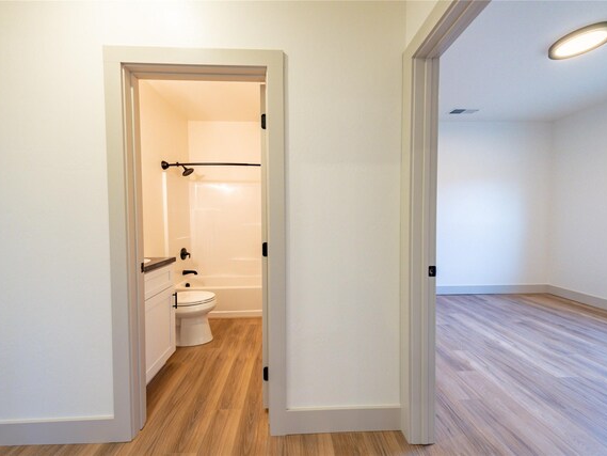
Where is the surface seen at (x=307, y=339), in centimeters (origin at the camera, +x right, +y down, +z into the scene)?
(2, 61, 141)

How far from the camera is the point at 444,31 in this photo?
110 cm

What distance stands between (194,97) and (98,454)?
2828mm

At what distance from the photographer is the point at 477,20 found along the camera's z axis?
1.80 metres

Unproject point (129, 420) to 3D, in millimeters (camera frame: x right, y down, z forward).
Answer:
(-915, 1010, 1319)

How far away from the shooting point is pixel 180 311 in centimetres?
222

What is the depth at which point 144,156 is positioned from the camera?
89.3 inches

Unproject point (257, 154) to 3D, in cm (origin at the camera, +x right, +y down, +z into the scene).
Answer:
(-62, -100, 344)

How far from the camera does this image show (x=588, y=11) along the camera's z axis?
1742mm

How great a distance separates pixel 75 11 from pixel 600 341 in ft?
15.2

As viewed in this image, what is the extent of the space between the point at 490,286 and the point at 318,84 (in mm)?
4087

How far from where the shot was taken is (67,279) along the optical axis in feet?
4.23

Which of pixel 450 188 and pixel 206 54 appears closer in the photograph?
pixel 206 54

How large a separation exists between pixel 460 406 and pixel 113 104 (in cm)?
263

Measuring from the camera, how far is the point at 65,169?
127 cm

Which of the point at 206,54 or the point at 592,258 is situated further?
the point at 592,258

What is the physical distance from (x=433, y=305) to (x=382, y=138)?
36.1 inches

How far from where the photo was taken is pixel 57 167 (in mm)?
1266

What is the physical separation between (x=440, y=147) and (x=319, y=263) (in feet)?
11.1

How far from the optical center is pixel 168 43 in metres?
1.29

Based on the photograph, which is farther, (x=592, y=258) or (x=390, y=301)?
(x=592, y=258)
